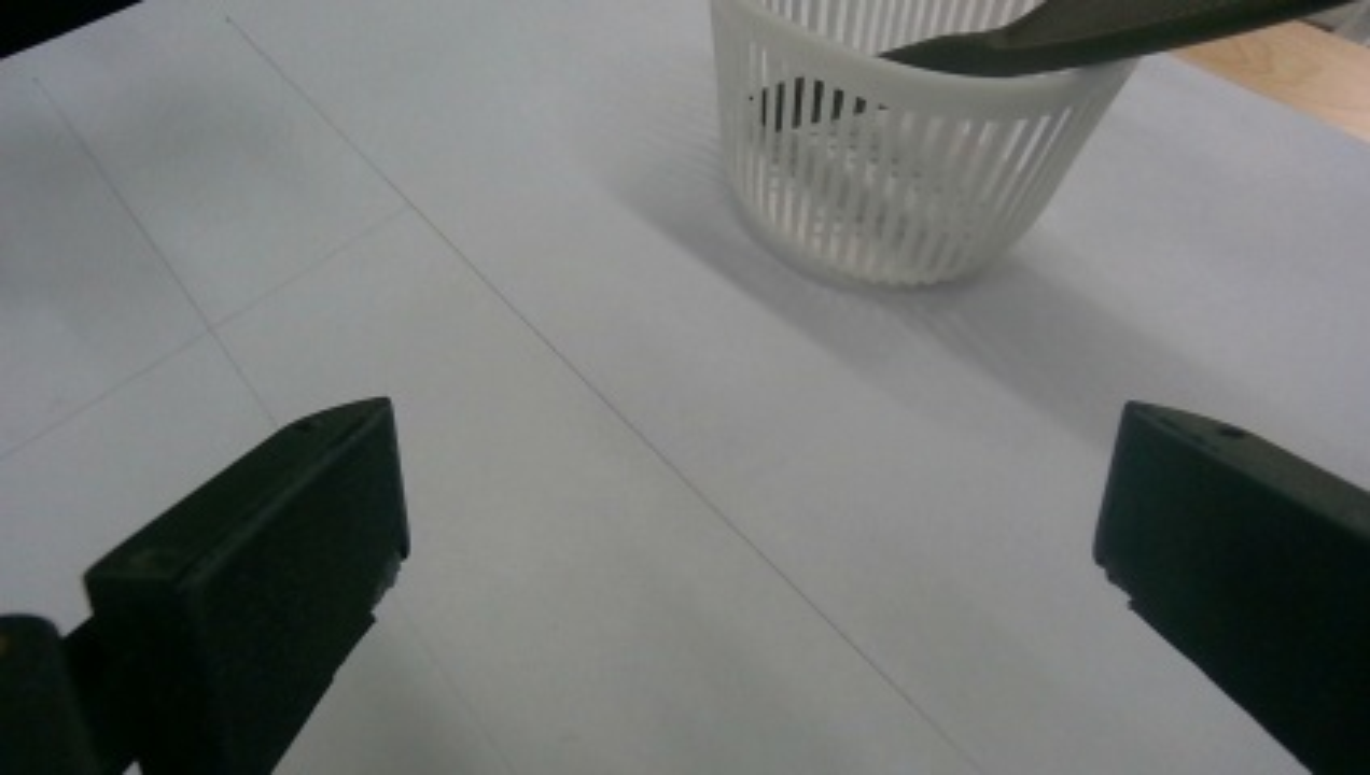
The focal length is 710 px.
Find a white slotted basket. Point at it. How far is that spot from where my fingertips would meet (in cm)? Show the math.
Where the fingertips would meet: pixel (739, 427), depth ~ 11.2 cm
White slotted basket: pixel (896, 185), depth ~ 21.5 cm
Forward = object depth - fingertip depth = 21.5 - 11.2 = 10.3 cm
Right of the fingertips ~ 5.6 cm
Down from the fingertips ~ -6.8 cm
Distance = sqrt(forward**2 + right**2 + down**2) = sqrt(10.3**2 + 5.6**2 + (-6.8)**2) = 13.6 cm
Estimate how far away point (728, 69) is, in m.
0.232
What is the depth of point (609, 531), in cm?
22.2
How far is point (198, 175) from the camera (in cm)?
31.7
